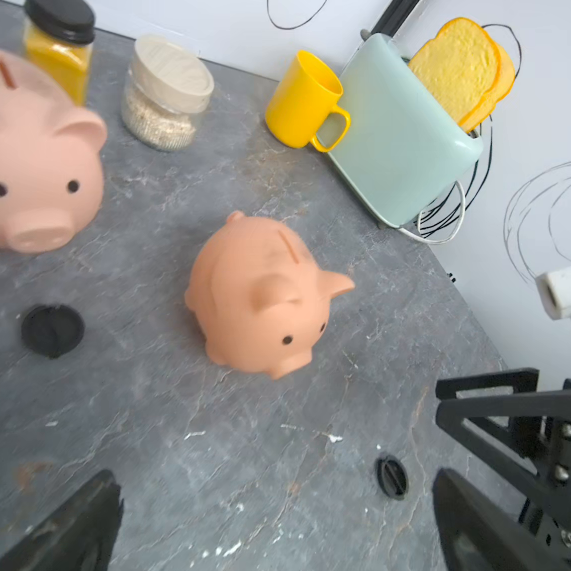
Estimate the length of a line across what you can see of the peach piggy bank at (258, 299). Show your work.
Physical size ≈ 10.7 cm
Opposite edges: (195, 261), (320, 336)
Size in the image = sqrt((320 - 195)^2 + (336 - 261)^2) = 146 px
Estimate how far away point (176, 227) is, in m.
0.333
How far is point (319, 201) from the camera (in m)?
0.496
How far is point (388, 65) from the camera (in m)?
0.450
